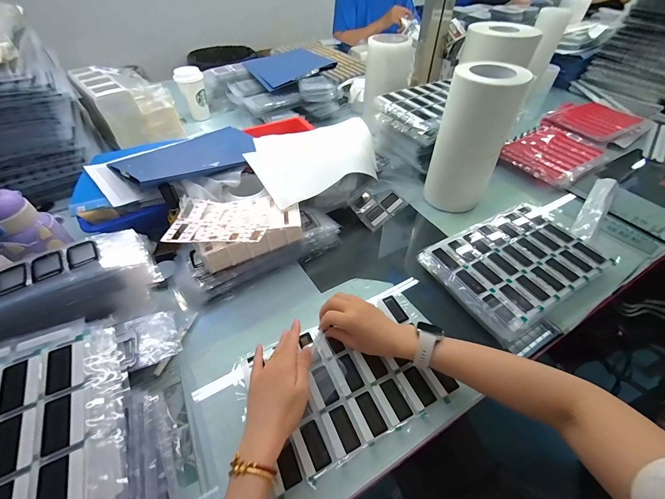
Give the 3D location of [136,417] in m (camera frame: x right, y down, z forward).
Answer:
(-0.246, 0.211, 0.365)

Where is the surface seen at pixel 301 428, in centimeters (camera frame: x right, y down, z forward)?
(-4.2, 24.0, 39.0)

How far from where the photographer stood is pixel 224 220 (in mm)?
530

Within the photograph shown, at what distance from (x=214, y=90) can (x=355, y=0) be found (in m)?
1.10

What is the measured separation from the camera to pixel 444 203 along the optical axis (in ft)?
2.30

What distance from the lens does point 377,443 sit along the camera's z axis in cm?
38.0

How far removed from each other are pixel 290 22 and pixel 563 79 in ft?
6.65

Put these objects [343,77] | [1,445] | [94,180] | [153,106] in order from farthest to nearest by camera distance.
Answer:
[343,77]
[153,106]
[94,180]
[1,445]

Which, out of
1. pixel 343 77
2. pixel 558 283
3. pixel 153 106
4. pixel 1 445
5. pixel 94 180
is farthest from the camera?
pixel 343 77

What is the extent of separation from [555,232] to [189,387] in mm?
734

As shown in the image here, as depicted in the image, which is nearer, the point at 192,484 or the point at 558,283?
the point at 192,484

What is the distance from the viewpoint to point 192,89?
986mm

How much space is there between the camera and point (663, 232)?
666 mm

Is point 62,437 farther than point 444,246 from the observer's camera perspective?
No

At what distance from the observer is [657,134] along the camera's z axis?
992mm

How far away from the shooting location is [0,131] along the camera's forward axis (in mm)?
632

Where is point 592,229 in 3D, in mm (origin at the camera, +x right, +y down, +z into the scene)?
(578, -45, 646)

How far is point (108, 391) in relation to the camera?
0.33 metres

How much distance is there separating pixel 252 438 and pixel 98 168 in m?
0.67

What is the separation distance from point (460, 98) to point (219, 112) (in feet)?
2.86

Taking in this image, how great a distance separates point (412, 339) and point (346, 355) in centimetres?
11.1

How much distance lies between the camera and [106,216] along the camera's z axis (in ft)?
1.78

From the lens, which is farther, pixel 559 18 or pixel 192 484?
pixel 559 18
